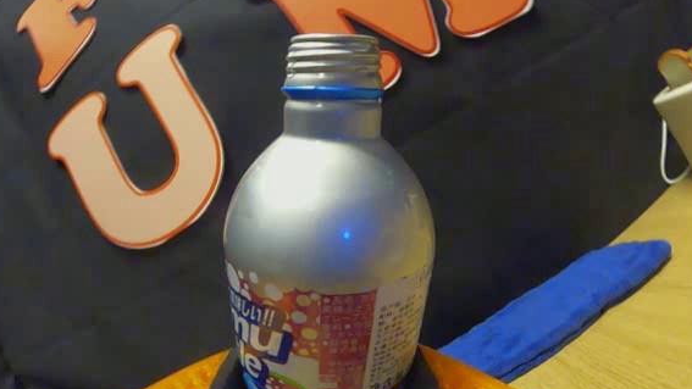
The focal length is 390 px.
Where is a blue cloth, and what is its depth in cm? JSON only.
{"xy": [552, 315], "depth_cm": 26.1}
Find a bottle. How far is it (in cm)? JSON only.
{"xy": [330, 229], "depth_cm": 8.5}
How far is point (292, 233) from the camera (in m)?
0.085
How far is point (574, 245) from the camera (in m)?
0.368
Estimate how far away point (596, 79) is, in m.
0.376
